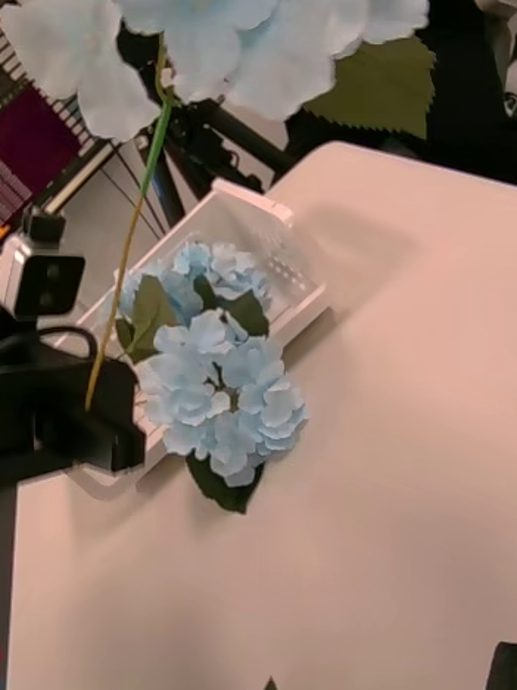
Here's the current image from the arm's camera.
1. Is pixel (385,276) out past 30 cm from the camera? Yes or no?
Yes
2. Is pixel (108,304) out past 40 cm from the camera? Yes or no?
Yes
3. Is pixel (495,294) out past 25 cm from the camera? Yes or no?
Yes
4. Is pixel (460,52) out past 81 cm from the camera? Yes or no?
Yes
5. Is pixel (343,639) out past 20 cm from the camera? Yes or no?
Yes
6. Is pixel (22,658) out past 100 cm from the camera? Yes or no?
No
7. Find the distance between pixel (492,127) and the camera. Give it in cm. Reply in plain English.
Pixel (492,127) has a depth from the camera of 120.4 cm.
